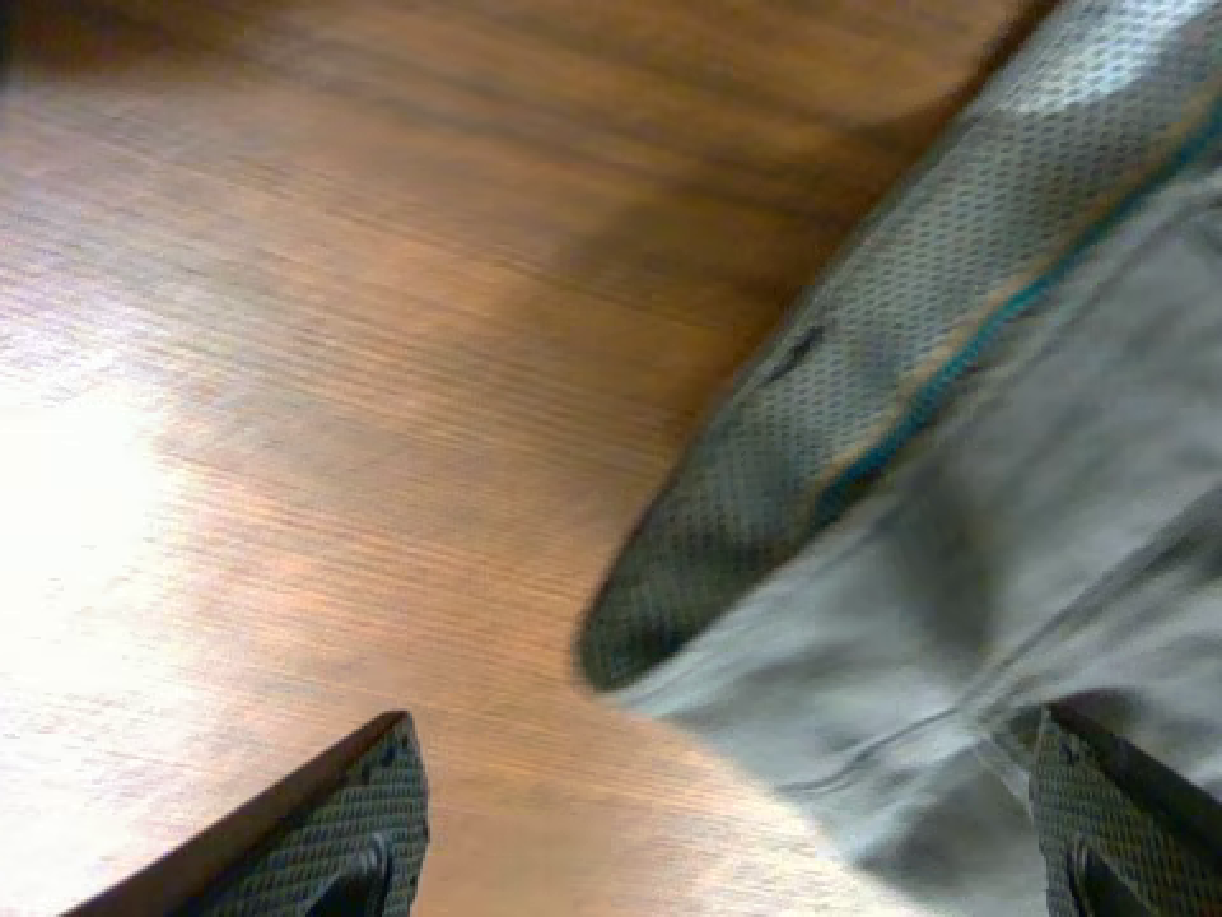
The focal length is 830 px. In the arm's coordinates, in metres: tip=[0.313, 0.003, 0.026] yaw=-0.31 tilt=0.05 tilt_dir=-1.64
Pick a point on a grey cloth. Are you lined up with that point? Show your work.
Grey cloth: pixel (1187, 526)
Where the gripper would land: (728, 556)
Error right in the picture ≈ 0.072 m
Error up in the picture ≈ 0.005 m
Picture right, in the arm's axes = (cos(yaw), sin(yaw)) = (cos(-0.31), sin(-0.31)) = (0.952, -0.305)
Picture up, in the arm's axes = (-sin(yaw), cos(yaw)) = (0.305, 0.952)
Move = error right * picture right + error up * picture up = 0.072 * (0.952, -0.305) + 0.005 * (0.305, 0.952) = (0.070, -0.017) m
Goal = tip + move = (0.313, 0.003) + (0.070, -0.017) = (0.383, -0.014) m
Length of the move = sqrt(0.070^2 + (-0.017)^2) = 0.072 m
Lined up (within 0.02 m)? 0.072 >= 0.02, so no
